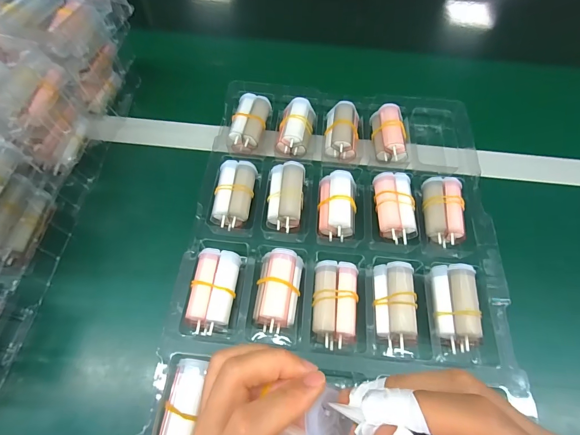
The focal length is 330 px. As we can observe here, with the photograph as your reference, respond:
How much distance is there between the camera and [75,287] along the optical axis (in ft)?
1.04

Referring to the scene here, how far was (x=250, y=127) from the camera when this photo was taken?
0.36 metres

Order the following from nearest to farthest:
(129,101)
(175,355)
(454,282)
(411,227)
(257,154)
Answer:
(175,355)
(454,282)
(411,227)
(257,154)
(129,101)

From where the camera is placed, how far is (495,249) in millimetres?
300

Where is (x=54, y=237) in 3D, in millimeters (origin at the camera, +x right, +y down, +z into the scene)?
(-219, 19, 307)

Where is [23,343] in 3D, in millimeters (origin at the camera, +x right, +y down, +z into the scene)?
(-216, 102, 270)

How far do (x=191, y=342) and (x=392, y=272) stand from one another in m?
0.17

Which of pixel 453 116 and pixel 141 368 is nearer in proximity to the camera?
pixel 141 368

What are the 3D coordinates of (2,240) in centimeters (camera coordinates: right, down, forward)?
(-23.4, 1.9, 27.0)

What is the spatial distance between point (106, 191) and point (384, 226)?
0.29 m

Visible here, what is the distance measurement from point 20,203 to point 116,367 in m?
0.16

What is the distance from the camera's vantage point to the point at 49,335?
29.2cm

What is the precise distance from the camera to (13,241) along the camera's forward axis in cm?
27.9

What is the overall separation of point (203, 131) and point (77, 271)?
0.23 metres

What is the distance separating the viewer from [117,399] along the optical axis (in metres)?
0.26

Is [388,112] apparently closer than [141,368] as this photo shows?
No

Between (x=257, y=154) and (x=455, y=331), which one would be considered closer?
(x=455, y=331)

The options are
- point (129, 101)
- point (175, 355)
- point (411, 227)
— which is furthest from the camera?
point (129, 101)

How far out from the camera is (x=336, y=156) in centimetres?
36.6

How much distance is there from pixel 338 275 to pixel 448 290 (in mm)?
95

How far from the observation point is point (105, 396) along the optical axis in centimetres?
25.7

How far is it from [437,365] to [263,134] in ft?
0.93

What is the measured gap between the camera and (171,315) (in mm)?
265
